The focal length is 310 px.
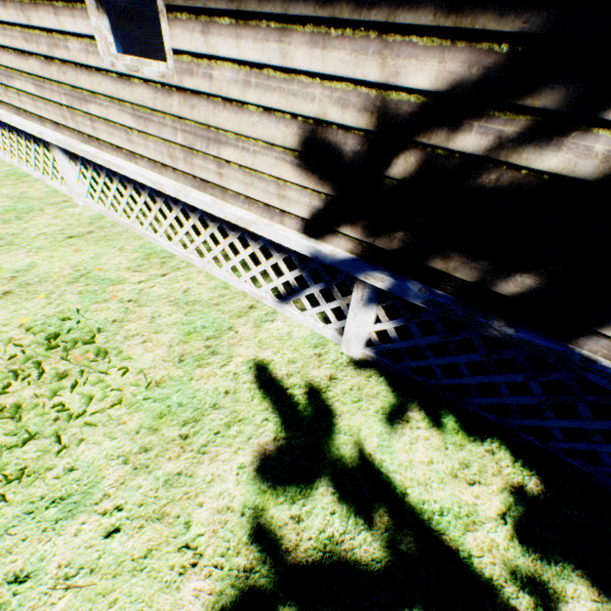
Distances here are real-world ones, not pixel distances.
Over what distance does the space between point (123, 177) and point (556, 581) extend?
18.0ft

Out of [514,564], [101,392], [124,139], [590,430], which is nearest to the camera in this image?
[514,564]

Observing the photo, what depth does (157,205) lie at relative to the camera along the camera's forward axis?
3833mm

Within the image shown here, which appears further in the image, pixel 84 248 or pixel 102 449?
pixel 84 248

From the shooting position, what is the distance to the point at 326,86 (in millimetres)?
1897

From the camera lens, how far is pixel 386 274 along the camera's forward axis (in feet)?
7.44

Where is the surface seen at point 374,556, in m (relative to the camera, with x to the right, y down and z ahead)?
(0.42, 1.53, 1.91)

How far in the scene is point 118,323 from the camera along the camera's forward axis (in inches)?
125

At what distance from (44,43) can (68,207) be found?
223cm

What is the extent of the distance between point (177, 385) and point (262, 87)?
7.86 ft

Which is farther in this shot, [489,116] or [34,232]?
[34,232]

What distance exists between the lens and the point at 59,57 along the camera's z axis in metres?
3.30

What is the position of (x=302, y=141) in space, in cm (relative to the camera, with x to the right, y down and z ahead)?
(-2, -115, 218)

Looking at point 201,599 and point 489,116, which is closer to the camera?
point 489,116

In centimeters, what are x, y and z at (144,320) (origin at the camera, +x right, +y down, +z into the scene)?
(-166, 16, 323)

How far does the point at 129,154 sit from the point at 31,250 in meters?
1.89

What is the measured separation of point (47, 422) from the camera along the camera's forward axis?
238 cm

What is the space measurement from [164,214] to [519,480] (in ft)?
17.8

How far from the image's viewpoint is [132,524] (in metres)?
1.94

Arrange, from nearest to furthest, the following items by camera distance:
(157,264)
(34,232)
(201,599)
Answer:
(201,599), (157,264), (34,232)

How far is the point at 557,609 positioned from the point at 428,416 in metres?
1.24

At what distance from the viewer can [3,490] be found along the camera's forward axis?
203 cm

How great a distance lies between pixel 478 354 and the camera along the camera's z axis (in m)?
2.34
